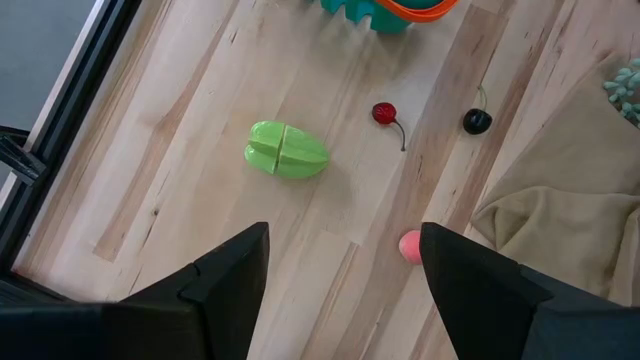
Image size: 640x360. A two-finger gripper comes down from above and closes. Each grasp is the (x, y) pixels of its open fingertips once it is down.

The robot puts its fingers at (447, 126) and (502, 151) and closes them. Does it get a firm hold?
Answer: No

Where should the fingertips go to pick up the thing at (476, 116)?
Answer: [[462, 101], [484, 144]]

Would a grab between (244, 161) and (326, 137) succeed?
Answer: Yes

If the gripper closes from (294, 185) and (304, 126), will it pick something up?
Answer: Yes

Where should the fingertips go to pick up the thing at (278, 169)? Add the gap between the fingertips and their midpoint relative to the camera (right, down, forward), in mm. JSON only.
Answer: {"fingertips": [[278, 187], [301, 123]], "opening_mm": 67, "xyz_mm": [-32, -27, 318]}

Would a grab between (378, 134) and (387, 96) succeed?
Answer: Yes

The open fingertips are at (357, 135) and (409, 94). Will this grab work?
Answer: Yes

